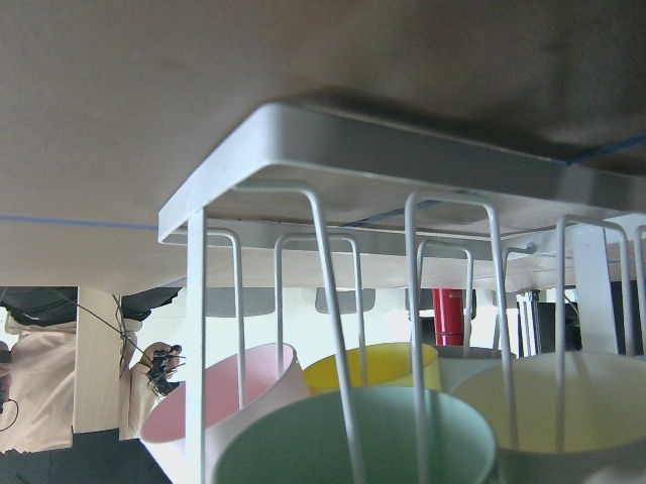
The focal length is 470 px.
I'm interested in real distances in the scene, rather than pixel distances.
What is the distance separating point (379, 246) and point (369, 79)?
0.182 meters

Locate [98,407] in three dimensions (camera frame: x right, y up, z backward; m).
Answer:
(-0.551, -0.400, -1.146)

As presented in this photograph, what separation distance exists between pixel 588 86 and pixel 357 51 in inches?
2.25

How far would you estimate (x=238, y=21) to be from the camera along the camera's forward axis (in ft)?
0.264

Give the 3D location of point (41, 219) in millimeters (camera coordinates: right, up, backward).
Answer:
(-133, 12, -221)

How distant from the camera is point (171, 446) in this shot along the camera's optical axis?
7.16 inches

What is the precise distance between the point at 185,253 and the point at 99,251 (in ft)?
0.185

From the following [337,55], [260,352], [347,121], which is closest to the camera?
[337,55]

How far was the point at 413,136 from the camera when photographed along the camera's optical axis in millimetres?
127

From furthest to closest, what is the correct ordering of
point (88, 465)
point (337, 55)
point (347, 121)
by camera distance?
point (88, 465), point (347, 121), point (337, 55)

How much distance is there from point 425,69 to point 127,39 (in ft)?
0.192

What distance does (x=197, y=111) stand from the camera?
0.115 meters

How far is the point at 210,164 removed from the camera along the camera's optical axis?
0.144 m

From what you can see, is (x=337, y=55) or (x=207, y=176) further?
(x=207, y=176)

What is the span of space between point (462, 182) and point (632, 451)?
9.1 centimetres

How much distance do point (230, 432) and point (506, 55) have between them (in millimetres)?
158

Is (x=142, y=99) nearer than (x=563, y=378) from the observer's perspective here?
Yes

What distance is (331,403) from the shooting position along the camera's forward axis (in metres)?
0.181

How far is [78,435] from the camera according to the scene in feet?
3.610

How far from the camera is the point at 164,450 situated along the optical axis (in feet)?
0.607

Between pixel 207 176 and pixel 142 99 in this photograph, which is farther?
pixel 207 176

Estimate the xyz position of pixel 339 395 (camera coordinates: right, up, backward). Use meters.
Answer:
(0.006, -0.059, -0.182)

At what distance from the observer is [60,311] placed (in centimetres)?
143.8
